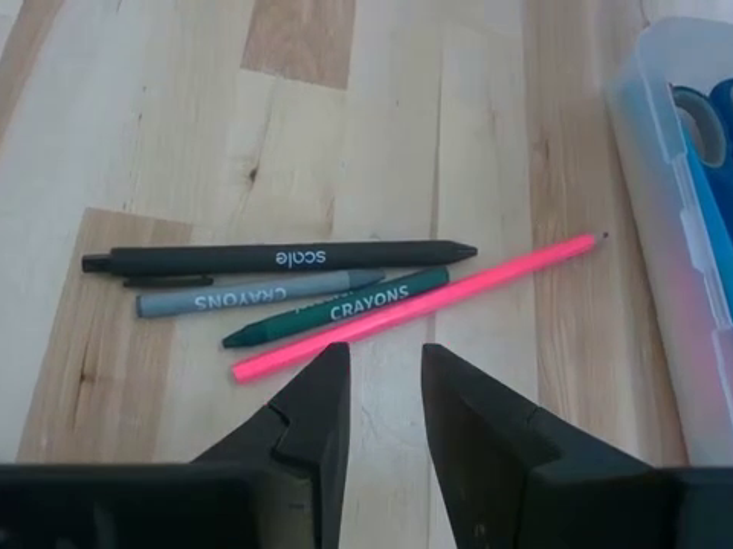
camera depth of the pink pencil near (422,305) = 7.5 in
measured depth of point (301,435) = 2.6 in
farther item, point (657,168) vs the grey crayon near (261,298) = point (657,168)
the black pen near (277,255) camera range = 7.0 in
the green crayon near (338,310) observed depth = 7.1 in
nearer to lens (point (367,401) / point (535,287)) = point (367,401)
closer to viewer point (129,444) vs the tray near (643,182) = point (129,444)
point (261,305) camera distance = 7.0 in
